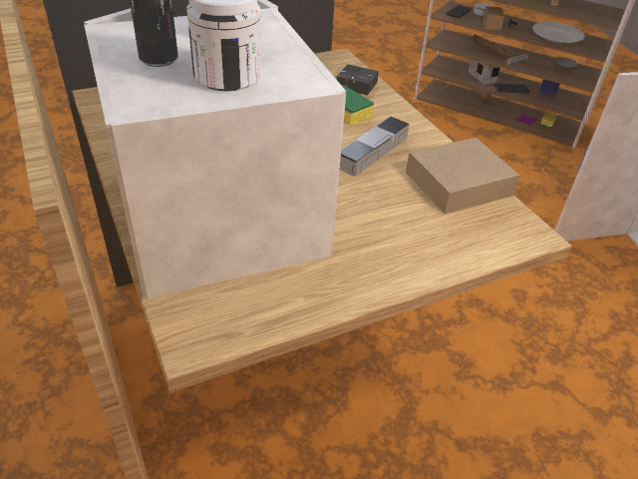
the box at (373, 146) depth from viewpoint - 1.153 m.
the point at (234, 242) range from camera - 0.869 m.
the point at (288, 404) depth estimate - 1.603 m.
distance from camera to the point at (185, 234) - 0.825 m.
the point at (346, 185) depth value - 1.114 m.
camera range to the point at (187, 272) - 0.873 m.
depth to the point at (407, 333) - 1.809 m.
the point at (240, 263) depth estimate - 0.901 m.
